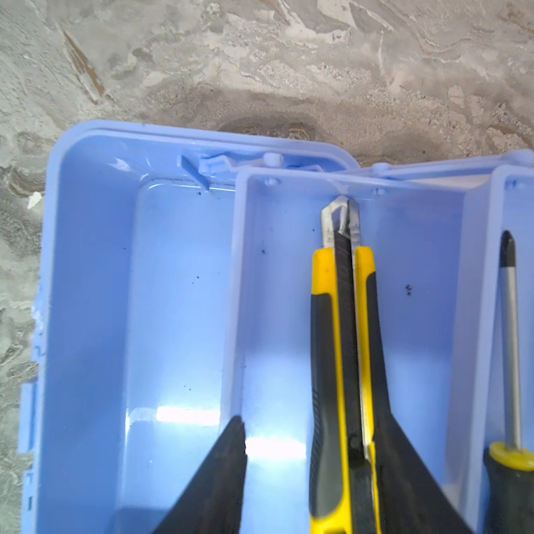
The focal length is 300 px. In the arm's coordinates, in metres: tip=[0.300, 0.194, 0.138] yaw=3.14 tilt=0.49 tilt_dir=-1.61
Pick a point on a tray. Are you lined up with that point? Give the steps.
Tray: pixel (415, 324)
Spot straight below the gripper: (299, 380)
Error right in the picture ≈ 0.053 m
Error up in the picture ≈ 0.025 m
Picture right, in the arm's axes = (cos(yaw), sin(yaw)) = (cos(3.14), sin(3.14)) = (-1.000, 0.002)
Picture up, in the arm's axes = (-sin(yaw), cos(yaw)) = (-0.002, -1.000)
Move = error right × picture right + error up × picture up = 0.053 × (-1.000, 0.002) + 0.025 × (-0.002, -1.000) = (-0.053, -0.025) m
Goal = tip + move = (0.300, 0.194) + (-0.053, -0.025) = (0.247, 0.169) m
Distance to move = √((-0.053)² + (-0.025)²) = 0.059 m
Lined up (within 0.02 m)? 0.059 ≥ 0.02, so no
